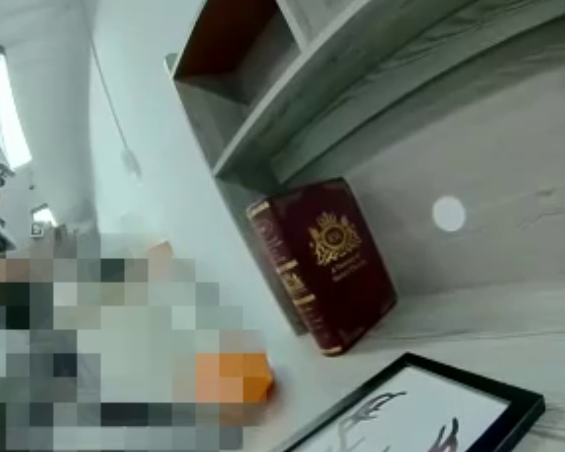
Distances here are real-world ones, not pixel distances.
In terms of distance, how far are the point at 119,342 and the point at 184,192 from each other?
0.523 meters

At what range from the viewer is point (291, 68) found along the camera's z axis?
0.340 m

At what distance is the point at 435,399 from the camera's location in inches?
6.56

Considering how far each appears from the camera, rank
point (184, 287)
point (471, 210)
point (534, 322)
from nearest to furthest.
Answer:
point (534, 322)
point (471, 210)
point (184, 287)

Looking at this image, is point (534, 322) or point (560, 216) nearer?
point (534, 322)

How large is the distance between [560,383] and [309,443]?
0.200 meters

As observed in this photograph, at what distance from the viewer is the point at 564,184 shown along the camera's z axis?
0.239 m

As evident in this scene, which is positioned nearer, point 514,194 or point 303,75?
point 514,194

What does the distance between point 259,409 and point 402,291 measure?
29.3 cm

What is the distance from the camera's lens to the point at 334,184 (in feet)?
1.471

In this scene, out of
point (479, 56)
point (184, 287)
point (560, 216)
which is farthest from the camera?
point (184, 287)

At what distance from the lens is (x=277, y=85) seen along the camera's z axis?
0.366 m

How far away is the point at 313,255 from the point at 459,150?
0.736 ft

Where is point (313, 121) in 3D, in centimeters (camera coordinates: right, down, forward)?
(4.3, -16.7, 49.7)

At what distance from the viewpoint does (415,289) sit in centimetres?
43.8

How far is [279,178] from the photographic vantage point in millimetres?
620

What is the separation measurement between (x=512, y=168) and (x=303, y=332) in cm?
43.8

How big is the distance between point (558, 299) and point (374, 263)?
26.8 cm

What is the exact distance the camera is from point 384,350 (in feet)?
1.012

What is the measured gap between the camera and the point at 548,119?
0.794 ft

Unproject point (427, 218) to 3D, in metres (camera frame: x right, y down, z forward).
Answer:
(0.198, -0.020, 0.394)

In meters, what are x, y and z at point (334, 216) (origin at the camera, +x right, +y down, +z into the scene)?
(0.072, -0.015, 0.429)

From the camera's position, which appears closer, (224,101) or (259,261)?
(259,261)
